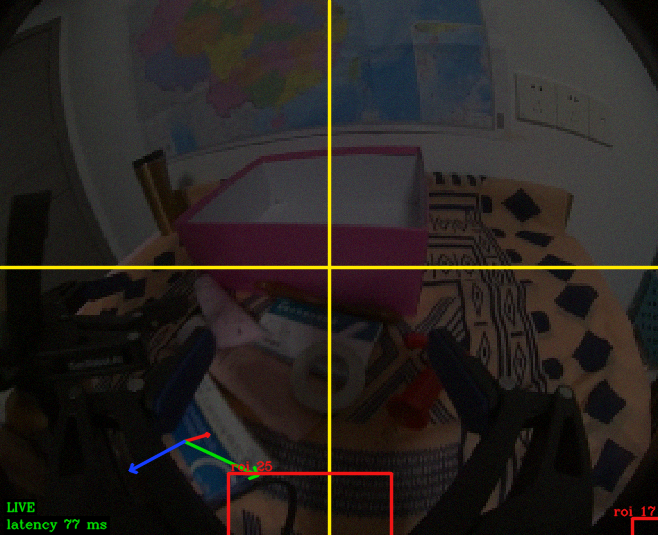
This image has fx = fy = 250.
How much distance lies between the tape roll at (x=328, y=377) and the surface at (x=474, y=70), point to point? That's roughly 47cm.
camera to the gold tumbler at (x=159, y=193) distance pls Around 47cm.
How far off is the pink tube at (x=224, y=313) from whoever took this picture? I'd estimate 24cm.
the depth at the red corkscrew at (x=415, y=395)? It's about 15cm away.
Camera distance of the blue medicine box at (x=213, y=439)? 14cm, roughly.
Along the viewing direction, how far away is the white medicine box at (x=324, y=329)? It's 23cm away.
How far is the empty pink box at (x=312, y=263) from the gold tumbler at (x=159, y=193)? Best guess: 45cm.
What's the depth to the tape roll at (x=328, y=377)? That's 19cm.
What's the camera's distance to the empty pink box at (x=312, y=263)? It's about 24cm away.
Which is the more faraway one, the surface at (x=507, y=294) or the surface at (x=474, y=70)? The surface at (x=474, y=70) is farther.
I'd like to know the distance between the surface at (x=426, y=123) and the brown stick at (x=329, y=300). Estimated: 34cm.
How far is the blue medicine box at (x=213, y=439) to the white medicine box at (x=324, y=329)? ~14cm
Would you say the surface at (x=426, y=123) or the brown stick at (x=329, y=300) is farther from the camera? The surface at (x=426, y=123) lies farther out.
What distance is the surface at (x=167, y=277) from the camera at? I'd say 37cm.
